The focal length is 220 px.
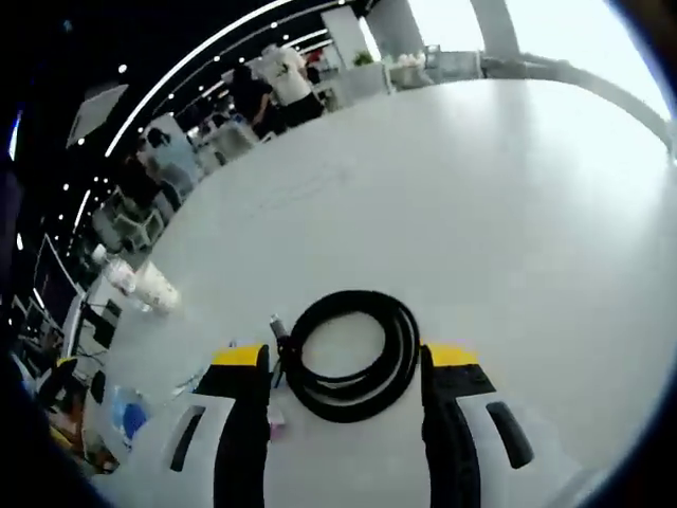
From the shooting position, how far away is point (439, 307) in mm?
159

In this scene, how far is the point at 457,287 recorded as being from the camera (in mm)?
164

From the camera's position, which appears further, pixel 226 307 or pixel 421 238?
pixel 226 307

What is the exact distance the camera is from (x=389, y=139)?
15.88 inches

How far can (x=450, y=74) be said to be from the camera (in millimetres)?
1506

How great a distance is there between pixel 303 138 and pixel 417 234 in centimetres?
58.5

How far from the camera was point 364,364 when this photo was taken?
151 millimetres

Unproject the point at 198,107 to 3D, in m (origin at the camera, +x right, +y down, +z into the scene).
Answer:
(-2.048, -2.017, 2.205)

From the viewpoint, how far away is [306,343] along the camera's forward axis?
0.179 metres

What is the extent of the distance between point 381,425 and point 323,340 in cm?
8.6

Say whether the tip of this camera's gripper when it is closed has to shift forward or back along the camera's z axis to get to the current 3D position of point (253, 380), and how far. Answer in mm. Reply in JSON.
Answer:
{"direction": "back", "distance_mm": 55}

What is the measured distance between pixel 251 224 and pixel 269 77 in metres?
2.347

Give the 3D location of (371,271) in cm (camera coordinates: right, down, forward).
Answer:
(2.7, 2.0, 20.8)

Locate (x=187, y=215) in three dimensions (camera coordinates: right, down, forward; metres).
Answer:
(-0.521, -0.116, 0.618)

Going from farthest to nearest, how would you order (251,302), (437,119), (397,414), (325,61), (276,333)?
1. (325,61)
2. (437,119)
3. (251,302)
4. (276,333)
5. (397,414)

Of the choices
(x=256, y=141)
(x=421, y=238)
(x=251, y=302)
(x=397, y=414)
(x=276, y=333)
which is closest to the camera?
(x=397, y=414)

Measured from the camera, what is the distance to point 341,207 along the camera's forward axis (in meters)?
0.295

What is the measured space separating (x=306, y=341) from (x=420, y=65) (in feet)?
10.432

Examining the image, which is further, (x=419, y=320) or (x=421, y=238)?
(x=421, y=238)

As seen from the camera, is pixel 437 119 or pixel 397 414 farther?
pixel 437 119

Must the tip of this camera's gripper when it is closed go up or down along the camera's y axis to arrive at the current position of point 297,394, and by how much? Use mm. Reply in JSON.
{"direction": "down", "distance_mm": 55}

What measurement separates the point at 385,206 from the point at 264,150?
2.182 feet

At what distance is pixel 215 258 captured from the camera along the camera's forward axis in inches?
13.23

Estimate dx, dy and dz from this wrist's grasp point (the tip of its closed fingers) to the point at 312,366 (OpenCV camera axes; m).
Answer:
(-0.036, 0.039, 0.035)

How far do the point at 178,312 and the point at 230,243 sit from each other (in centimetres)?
14.9

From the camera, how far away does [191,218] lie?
1.864 feet

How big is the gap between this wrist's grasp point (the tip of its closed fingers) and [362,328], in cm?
4.5
